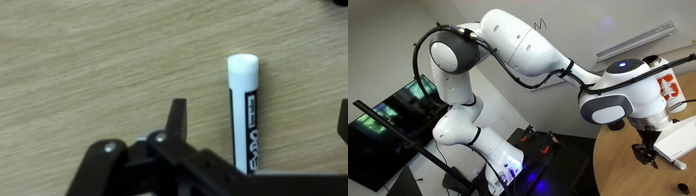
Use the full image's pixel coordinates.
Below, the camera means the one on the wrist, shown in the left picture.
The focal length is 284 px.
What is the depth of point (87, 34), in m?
0.17
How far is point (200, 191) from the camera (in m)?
0.09
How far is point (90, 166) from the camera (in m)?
0.10
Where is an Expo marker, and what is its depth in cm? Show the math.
Pixel: (243, 112)
Opposite edges: (231, 114), (256, 114)
Span in the image = 256 - 231 = 25 px
True span: about 1.5 cm
Distance = focal length * true span / span in the image = 284 * 1.5 / 25 = 17.0 cm
